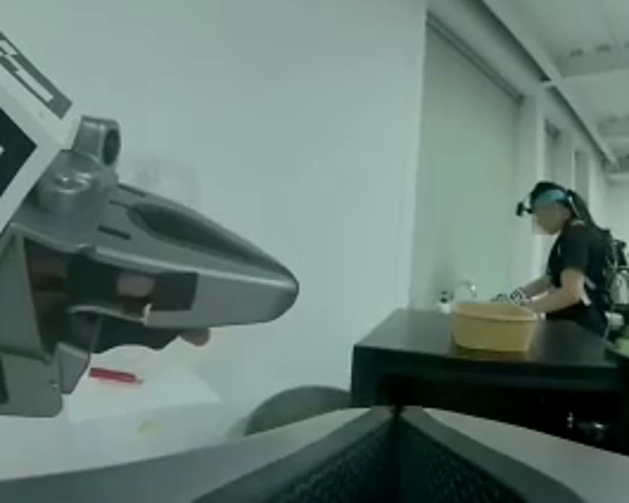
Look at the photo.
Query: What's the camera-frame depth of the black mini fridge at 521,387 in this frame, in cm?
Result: 35.3
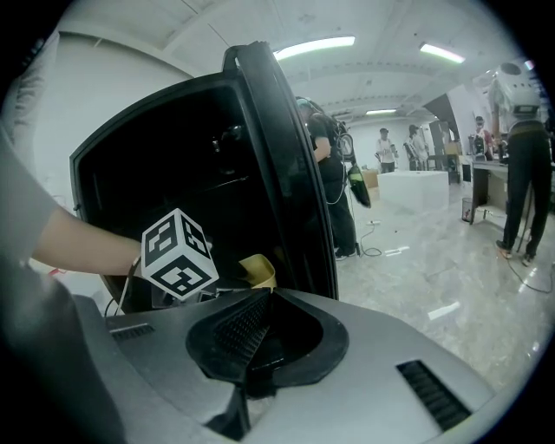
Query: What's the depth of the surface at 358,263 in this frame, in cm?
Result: 110.6
